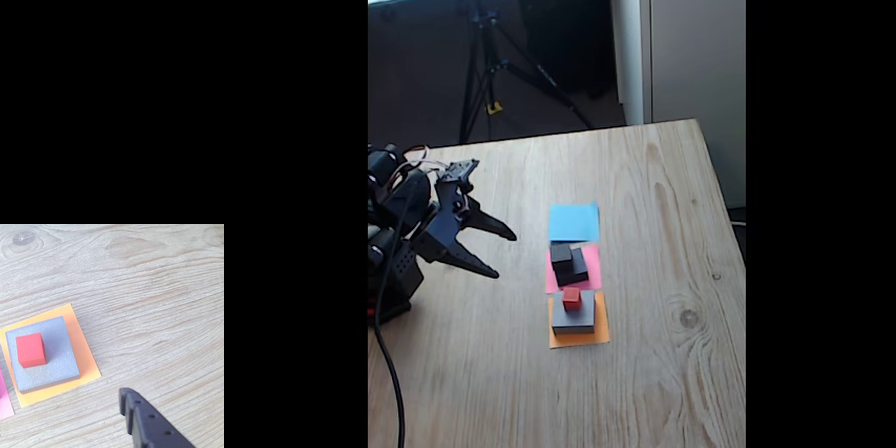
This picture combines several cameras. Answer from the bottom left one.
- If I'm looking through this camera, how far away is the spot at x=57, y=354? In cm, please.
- 31.7 centimetres.
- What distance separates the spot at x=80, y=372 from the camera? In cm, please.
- 35.1 centimetres.
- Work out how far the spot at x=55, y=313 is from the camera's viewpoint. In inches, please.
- 15.2 inches.
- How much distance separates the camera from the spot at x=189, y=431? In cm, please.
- 31.6 centimetres.
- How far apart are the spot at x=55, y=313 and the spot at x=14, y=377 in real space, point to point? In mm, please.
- 127 millimetres.
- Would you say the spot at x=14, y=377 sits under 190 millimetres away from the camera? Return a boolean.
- False
